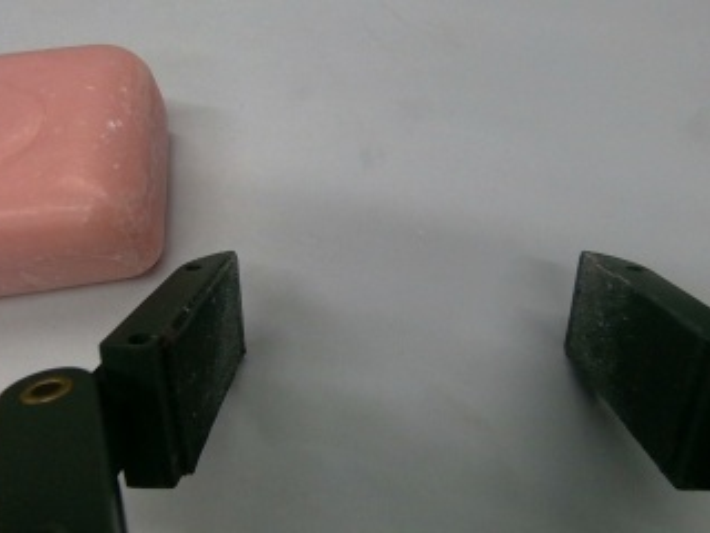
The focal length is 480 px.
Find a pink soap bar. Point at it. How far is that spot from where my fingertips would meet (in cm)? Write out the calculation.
Where the fingertips would meet: pixel (403, 303), depth ≈ 11.2 cm
Pink soap bar: pixel (32, 129), depth ≈ 9.7 cm
Forward = object depth - fingertip depth = 9.7 - 11.2 = -1.5 cm
Right of the fingertips ≈ -7.6 cm
Down from the fingertips ≈ -3.6 cm
Distance = √(forward² + right² + down²) = √((-1.5)² + (-7.6)² + (-3.6)²) = 8.5 cm
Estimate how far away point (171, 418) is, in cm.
6.4
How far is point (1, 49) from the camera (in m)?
0.150
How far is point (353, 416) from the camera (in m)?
0.099
